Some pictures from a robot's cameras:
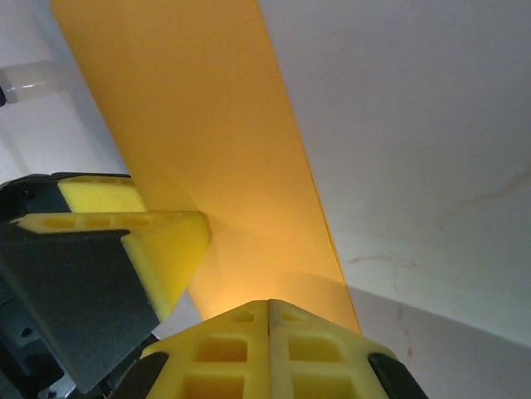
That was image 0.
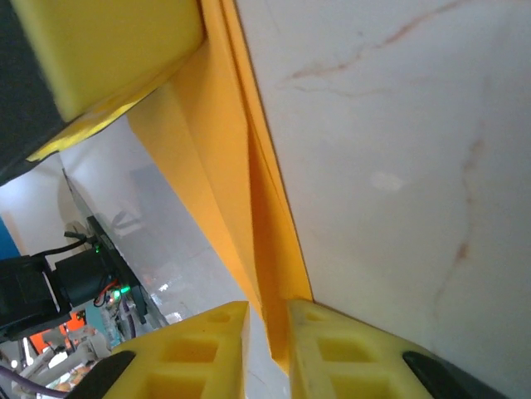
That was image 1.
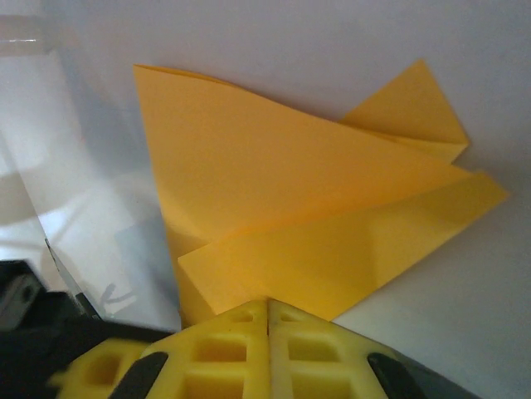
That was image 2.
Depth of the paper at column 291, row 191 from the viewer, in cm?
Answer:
Approximately 7.1cm.
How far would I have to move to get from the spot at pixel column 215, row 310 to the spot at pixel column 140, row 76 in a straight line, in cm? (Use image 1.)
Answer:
That's roughly 6.0cm.
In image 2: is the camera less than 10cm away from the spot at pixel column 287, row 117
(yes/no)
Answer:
Yes
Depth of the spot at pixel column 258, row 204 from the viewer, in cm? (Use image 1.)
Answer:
Somewhere near 8.9cm.
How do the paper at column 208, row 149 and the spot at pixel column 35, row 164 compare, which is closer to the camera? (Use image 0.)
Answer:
the paper at column 208, row 149
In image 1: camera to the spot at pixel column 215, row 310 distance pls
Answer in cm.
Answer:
It's about 8.4cm away.
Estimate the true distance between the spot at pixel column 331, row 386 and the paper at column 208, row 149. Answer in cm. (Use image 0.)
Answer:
The distance is about 8.8cm.
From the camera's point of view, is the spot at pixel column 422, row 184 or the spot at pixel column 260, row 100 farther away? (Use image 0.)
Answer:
I'd go with the spot at pixel column 260, row 100.
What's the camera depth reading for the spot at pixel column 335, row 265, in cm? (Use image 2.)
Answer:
Depth: 6.8cm.
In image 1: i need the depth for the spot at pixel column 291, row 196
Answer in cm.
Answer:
It's roughly 8.1cm from the lens.
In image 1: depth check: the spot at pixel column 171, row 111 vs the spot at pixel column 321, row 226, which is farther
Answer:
The spot at pixel column 171, row 111.
